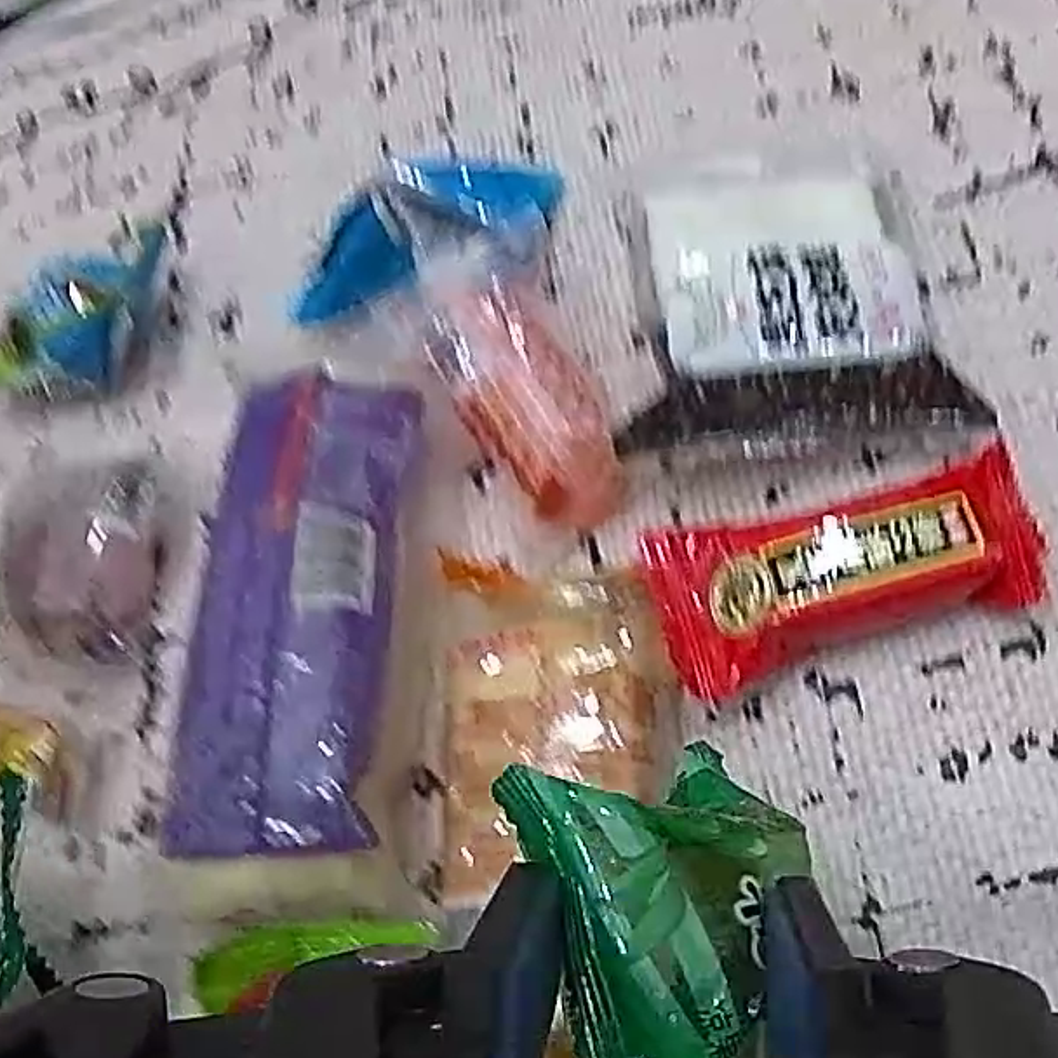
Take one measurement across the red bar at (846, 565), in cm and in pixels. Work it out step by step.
Actual size ≈ 7.1 cm
Endpoints: (661, 626), (1027, 507)
Apparent size = √((1027 - 661)² + (626 - 507)²) = 385 px
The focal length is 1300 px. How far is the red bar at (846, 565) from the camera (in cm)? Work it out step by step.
Depth = focal length · actual size / apparent size = 1300 · 7.1 / 385 = 24.0 cm
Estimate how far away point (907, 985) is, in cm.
9.6
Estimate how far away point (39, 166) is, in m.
0.357
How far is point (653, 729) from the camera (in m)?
0.228
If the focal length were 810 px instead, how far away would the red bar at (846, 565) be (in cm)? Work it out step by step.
Depth = focal length · actual size / apparent size = 810 · 7.1 / 385 = 14.9 cm
